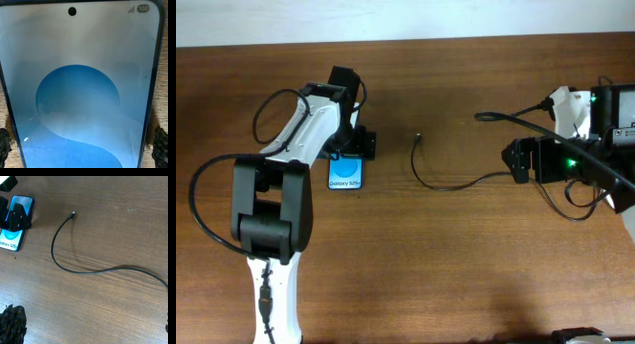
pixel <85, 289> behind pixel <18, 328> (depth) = 266 mm
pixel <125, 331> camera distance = 314 mm
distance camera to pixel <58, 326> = 365 mm
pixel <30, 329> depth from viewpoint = 388 mm
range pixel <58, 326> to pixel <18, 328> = 299 mm
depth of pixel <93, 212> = 382 mm
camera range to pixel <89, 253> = 368 mm
